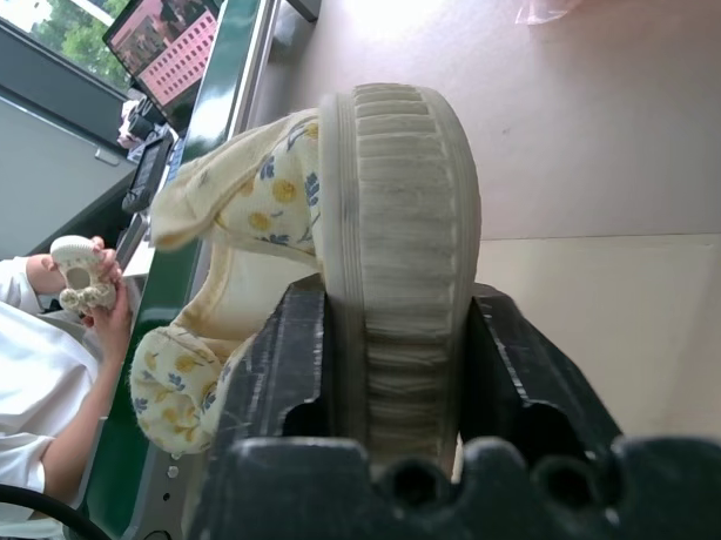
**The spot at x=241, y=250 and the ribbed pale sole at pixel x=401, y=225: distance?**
2.8 in

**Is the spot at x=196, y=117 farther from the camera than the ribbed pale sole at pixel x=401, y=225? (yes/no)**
yes

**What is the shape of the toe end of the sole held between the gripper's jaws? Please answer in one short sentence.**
The end of the sole is rounded.

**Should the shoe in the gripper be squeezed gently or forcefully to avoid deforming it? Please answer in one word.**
Gently

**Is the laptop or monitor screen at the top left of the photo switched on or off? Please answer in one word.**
On

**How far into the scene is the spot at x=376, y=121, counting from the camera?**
Approximately 3.3 in.

